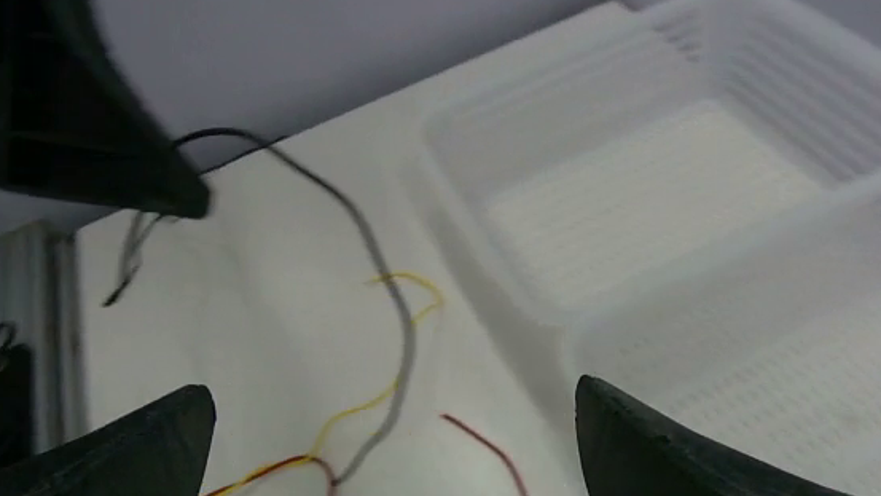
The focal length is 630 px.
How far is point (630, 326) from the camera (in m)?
0.41
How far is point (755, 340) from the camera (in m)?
0.46
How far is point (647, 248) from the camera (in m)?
0.54
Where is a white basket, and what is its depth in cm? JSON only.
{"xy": [685, 125], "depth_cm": 61.0}
